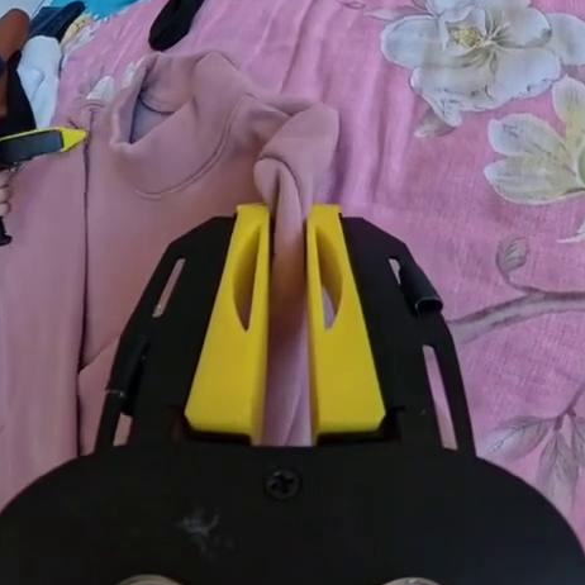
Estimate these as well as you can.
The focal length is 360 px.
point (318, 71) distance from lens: 191 millimeters
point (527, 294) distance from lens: 131 millimeters
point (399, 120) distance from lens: 165 millimeters
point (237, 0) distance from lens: 251 millimeters
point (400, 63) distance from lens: 167 millimeters
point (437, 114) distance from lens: 155 millimeters
